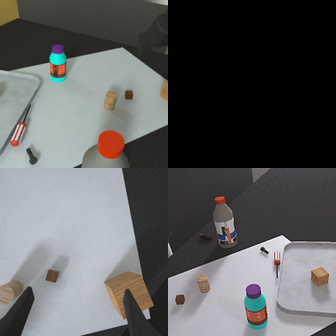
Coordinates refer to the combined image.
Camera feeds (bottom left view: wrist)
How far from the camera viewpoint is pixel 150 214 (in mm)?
276

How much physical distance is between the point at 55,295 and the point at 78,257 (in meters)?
0.080

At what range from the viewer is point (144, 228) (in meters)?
0.275

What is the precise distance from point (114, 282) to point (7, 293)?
0.165 m

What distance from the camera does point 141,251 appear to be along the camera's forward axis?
0.896 ft

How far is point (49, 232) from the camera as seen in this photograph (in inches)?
10.19

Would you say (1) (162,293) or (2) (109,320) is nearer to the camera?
(2) (109,320)

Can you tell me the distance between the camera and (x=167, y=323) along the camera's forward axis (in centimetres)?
58.0

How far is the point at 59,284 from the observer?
25.8 centimetres

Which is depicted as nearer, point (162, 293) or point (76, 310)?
point (76, 310)

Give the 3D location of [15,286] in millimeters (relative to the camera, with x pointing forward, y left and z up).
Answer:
(226, 107, -53)

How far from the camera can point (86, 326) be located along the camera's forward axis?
26.1cm

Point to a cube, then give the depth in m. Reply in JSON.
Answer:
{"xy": [135, 287], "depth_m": 0.218}

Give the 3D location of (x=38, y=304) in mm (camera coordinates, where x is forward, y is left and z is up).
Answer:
(255, 80, -92)

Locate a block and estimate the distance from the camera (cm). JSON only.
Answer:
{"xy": [52, 275], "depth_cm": 24.1}

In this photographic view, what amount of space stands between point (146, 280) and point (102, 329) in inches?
4.75

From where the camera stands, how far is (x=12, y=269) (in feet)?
0.827

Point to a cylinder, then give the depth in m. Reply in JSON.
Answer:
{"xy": [8, 292], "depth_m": 0.211}

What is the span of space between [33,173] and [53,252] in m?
0.147
